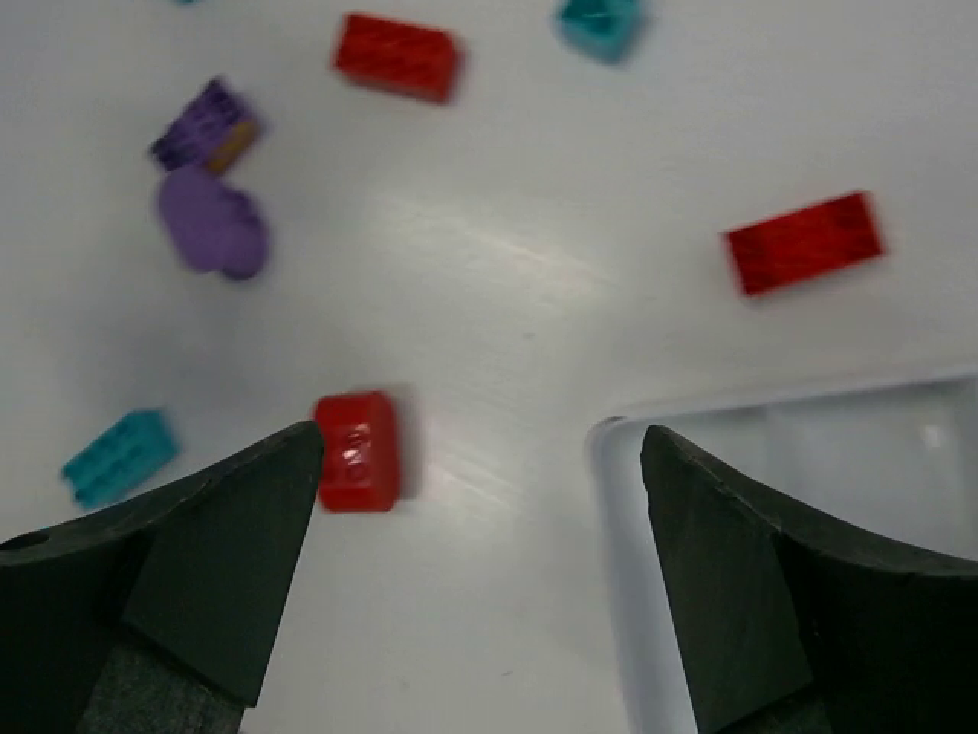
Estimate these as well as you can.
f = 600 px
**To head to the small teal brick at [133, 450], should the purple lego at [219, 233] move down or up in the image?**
Down.

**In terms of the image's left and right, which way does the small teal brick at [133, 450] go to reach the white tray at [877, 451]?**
Right.

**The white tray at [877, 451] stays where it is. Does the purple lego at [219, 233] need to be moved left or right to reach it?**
Right.

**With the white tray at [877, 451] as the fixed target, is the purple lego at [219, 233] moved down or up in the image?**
Down.

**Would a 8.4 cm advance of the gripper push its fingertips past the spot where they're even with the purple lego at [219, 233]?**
No.

